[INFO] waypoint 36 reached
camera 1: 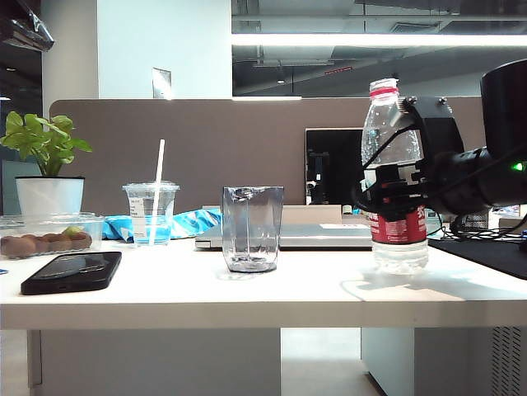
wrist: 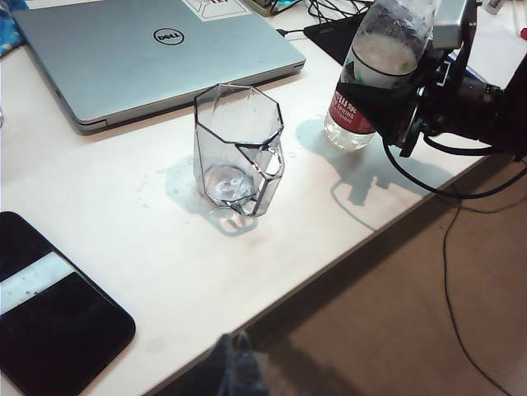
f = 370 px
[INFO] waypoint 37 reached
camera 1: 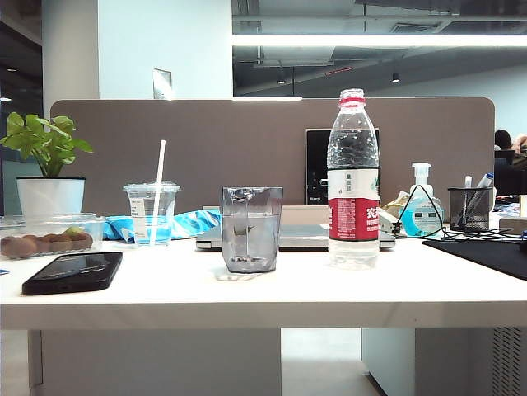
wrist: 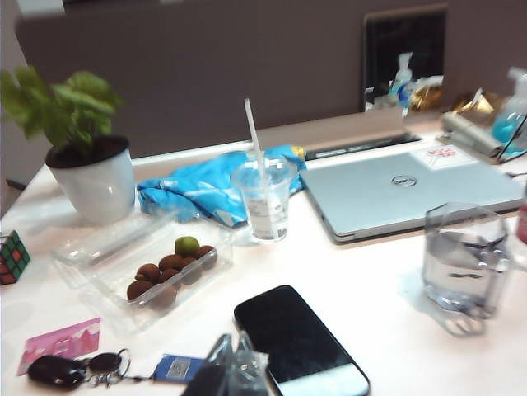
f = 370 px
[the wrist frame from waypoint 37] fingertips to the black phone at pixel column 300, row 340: 33 cm
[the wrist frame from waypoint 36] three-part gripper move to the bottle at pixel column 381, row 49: Right: 11 cm; up: 3 cm; forward: 32 cm
